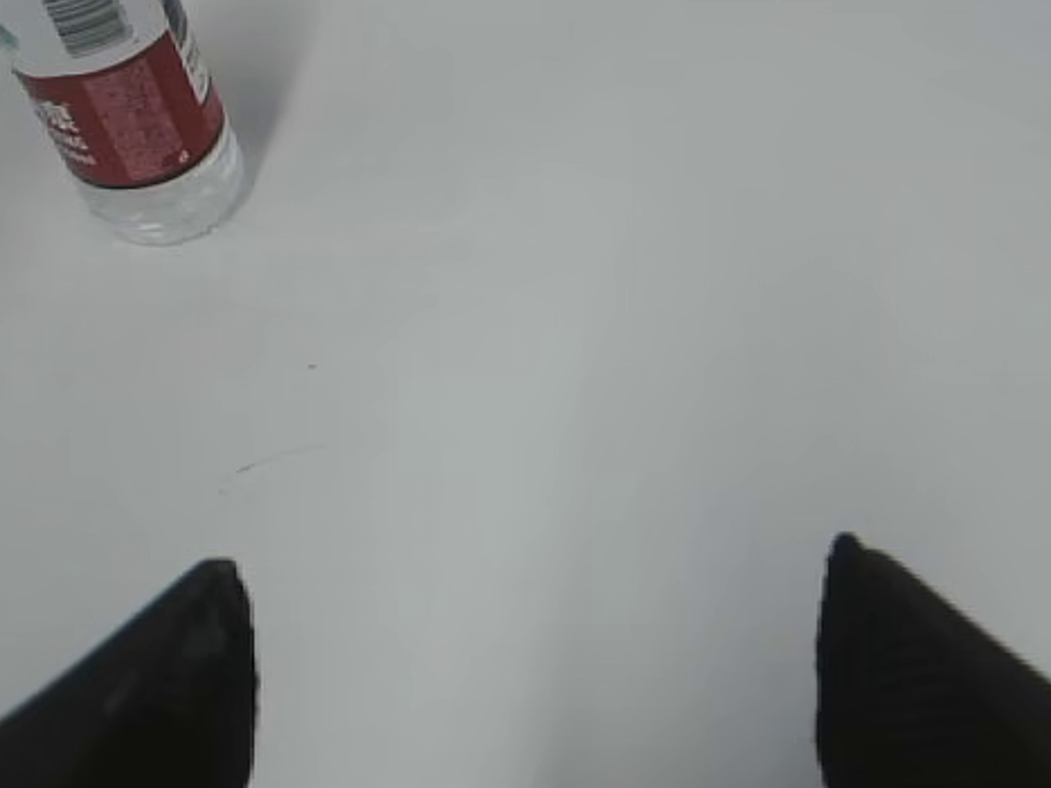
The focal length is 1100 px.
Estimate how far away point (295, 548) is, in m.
0.362
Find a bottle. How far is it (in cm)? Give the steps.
Location: (104, 66)
Endpoints: (20, 84), (185, 13)
Span in pixels = √((185 - 20)² + (84 - 13)²) = 180 px
True span ≈ 5.9 cm
Distance = focal length · true span / span in pixels = 1100 · 5.9 / 180 = 36.1 cm
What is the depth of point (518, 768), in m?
0.319
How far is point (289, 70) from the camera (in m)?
0.495
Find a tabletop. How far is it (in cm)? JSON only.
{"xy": [723, 192], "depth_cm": 43.9}
